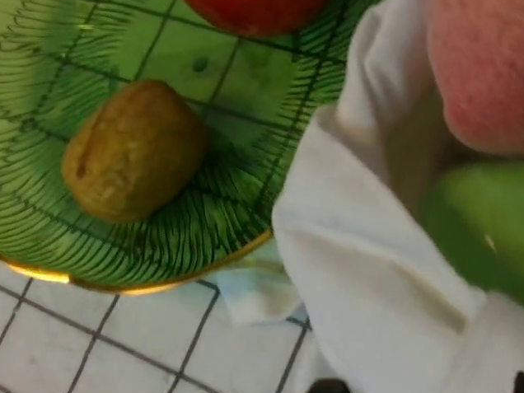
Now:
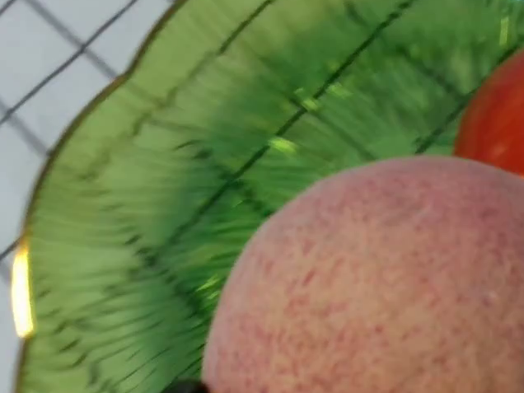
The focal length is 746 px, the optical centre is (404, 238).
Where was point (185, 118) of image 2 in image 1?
[19, 29]
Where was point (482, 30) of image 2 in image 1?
out of view
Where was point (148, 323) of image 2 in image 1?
[33, 156]
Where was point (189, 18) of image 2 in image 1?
out of view
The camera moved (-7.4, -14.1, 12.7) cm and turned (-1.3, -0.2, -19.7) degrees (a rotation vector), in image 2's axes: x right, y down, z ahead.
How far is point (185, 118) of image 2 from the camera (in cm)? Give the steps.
Match in image 1: (19, 29)
Lens distortion: small
With the camera's turn undone = (19, 29) rotated by (1.3, 0.2, 19.7) degrees = (115, -107)
Parallax in y = -107 - 118 = -225 px
Pixels from centre = -107 - 238 = -345 px
Depth = (focal length * move down - pixels from centre * move ahead) / parallax = (746 * (-14.1) - (-345) * 12.7) / (-225) = (-10518.6 - (-4381.5)) / (-225) = -6137.1 / (-225) = 27.3 cm
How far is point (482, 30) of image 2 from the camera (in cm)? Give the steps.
Match in image 1: out of view, so can't triangulate
Depth by eye: about 27.6 cm
